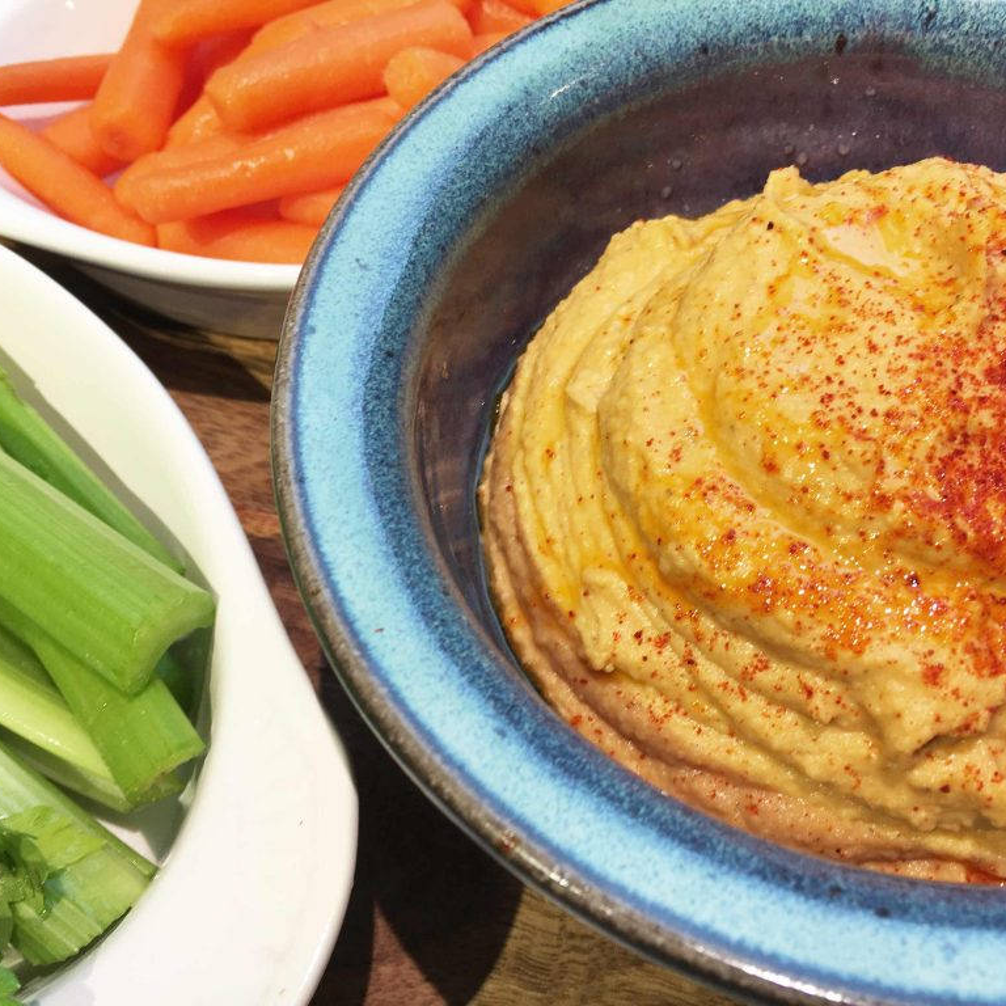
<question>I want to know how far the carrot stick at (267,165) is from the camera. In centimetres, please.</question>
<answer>40.3 centimetres</answer>
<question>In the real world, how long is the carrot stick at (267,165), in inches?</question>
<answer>2.4 inches</answer>
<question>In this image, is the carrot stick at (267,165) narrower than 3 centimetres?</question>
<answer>yes</answer>
